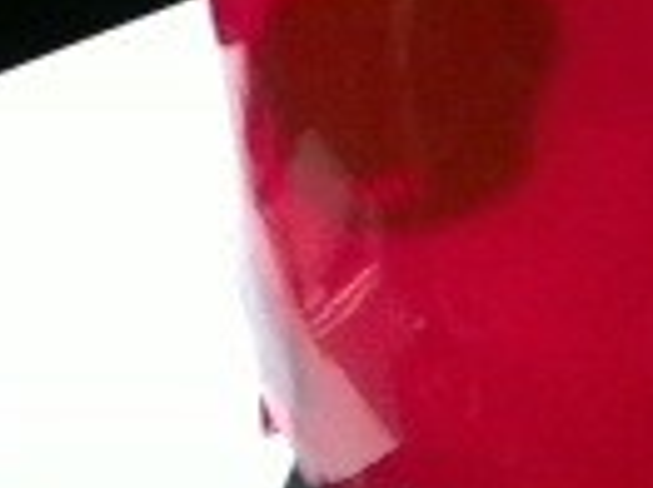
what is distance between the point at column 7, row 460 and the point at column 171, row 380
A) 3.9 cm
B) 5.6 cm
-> A
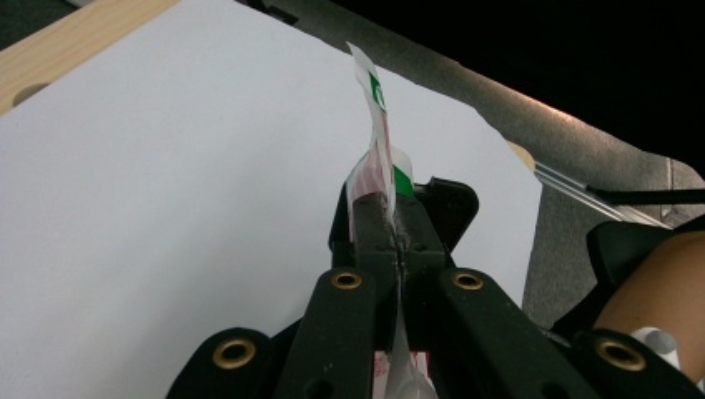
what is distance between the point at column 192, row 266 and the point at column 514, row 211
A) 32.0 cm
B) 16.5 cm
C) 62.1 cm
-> A
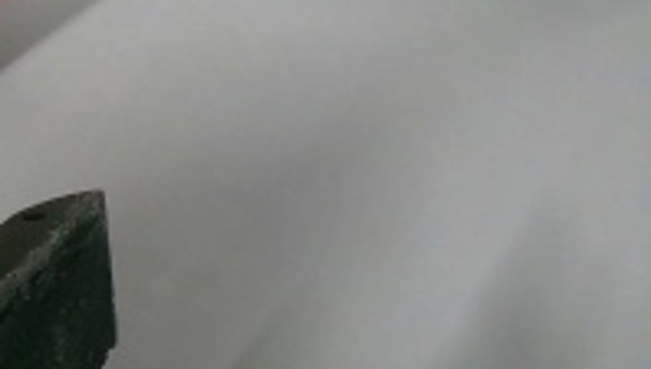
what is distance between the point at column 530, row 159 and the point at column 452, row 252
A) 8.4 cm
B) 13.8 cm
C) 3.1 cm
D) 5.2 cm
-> C
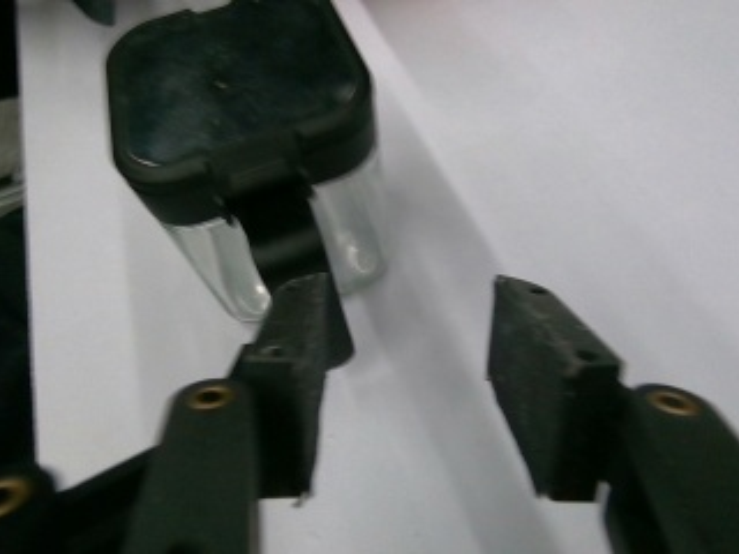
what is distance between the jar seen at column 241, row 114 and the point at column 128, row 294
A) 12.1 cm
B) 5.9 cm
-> A
